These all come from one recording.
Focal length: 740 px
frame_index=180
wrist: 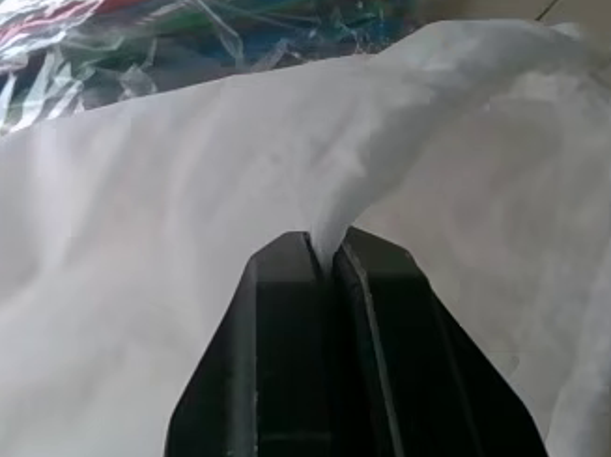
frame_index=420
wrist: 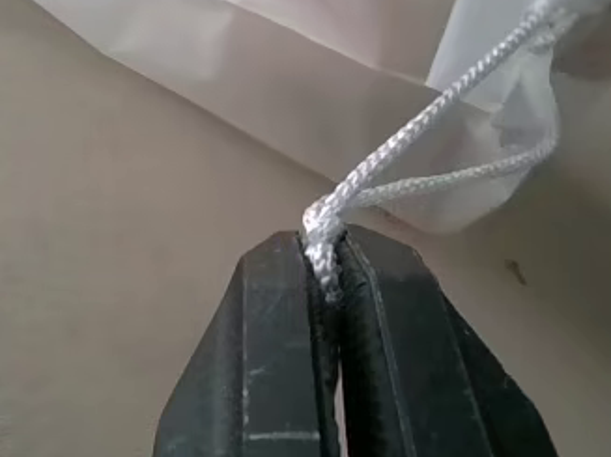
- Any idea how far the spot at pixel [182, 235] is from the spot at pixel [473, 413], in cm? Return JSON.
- {"result_cm": 8.7}
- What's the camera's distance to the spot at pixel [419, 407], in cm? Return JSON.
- {"result_cm": 6.3}
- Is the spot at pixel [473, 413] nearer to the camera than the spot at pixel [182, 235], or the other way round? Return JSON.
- {"result": "spot at pixel [473, 413]"}
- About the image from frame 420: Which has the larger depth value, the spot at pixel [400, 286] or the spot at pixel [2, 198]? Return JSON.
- {"result": "spot at pixel [2, 198]"}
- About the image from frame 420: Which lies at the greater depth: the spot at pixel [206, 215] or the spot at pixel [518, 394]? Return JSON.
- {"result": "spot at pixel [206, 215]"}
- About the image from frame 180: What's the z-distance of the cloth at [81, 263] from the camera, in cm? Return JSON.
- {"result_cm": 16.0}
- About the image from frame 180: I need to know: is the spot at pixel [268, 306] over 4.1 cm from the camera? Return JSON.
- {"result": true}
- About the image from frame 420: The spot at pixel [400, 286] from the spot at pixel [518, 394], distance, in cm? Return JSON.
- {"result_cm": 1.5}
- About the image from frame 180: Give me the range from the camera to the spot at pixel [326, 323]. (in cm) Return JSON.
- {"result_cm": 7.4}
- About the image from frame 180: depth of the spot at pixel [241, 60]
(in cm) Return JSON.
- {"result_cm": 38.5}
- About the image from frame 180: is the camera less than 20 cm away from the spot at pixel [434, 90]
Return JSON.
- {"result": true}
